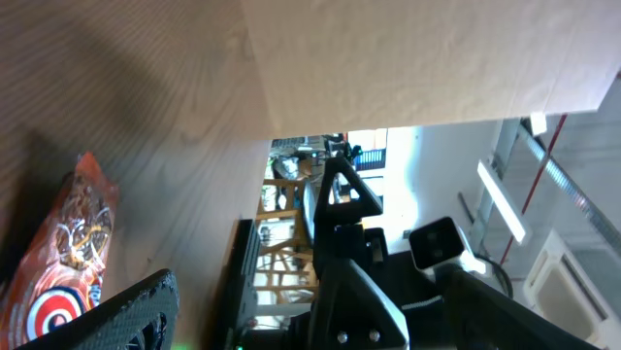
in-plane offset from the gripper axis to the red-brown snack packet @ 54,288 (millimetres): left 135, down 54
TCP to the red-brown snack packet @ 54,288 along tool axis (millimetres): 50
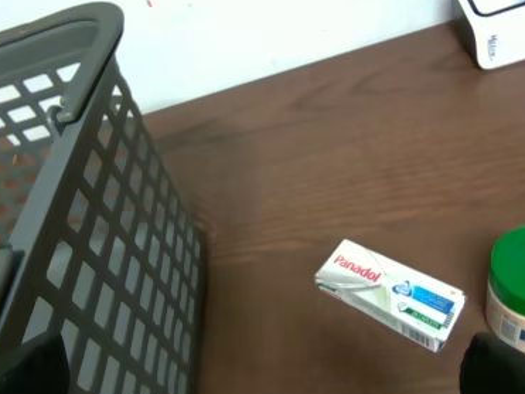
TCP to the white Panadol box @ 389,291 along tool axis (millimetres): 245
